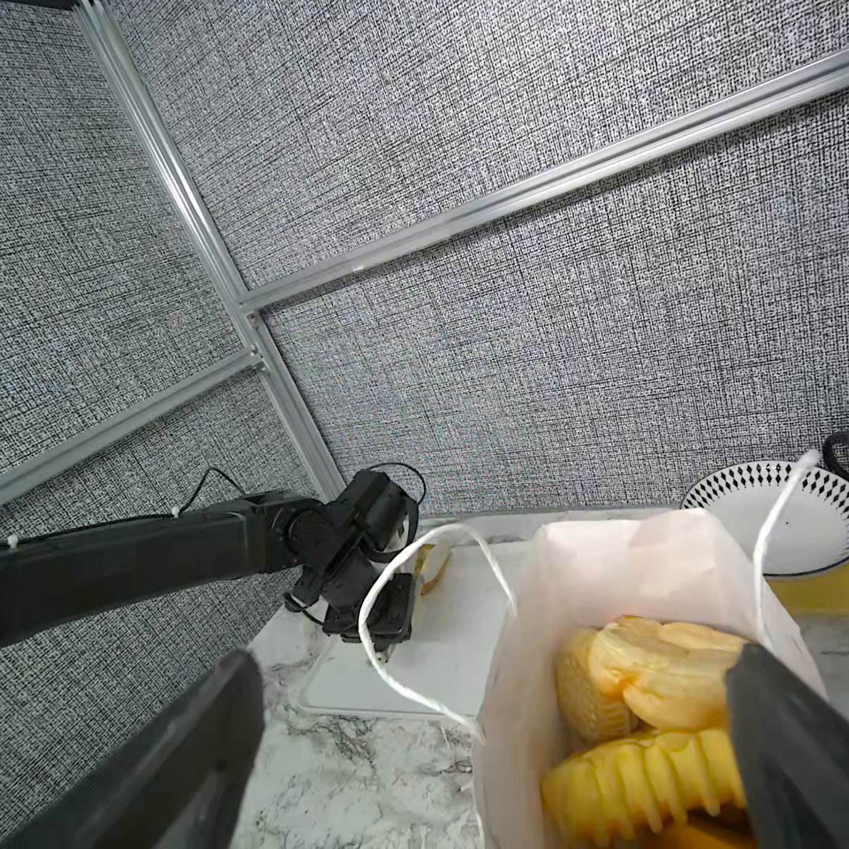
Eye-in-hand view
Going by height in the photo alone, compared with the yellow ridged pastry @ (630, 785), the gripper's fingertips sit higher.
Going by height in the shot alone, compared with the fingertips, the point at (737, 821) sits lower.
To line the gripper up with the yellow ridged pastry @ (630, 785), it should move 7 cm right and 19 cm down.
